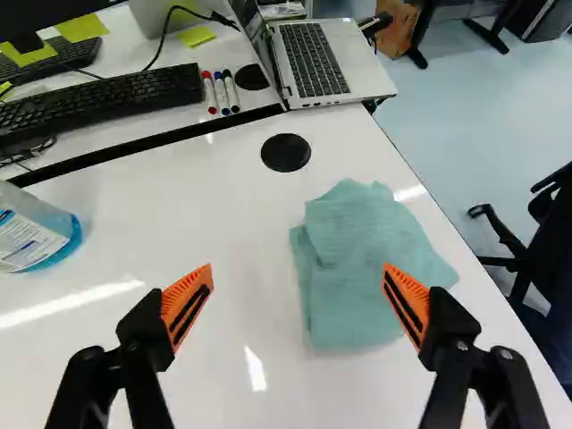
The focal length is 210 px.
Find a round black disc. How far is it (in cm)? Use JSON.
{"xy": [286, 152], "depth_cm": 38.2}
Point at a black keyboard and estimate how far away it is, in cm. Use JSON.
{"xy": [135, 99], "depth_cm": 40.1}
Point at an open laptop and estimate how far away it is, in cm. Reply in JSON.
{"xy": [317, 58], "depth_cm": 46.6}
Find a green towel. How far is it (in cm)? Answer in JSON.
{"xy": [362, 259], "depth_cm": 24.5}
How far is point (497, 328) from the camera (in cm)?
26.3
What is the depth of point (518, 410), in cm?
7.6
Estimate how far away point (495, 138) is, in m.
1.428
